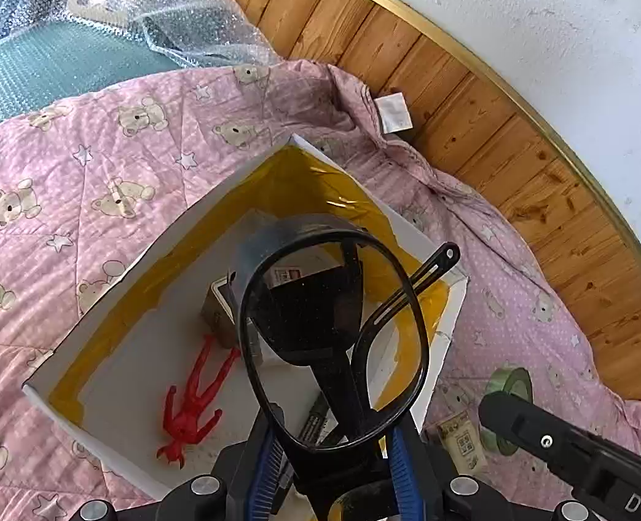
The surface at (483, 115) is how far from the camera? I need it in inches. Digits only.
20.2
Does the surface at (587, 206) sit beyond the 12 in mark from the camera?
Yes
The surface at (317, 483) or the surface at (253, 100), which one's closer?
surface at (317, 483)
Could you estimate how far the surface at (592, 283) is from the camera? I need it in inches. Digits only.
21.2
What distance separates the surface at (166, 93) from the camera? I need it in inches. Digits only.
17.3
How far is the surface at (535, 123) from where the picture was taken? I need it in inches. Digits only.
18.6
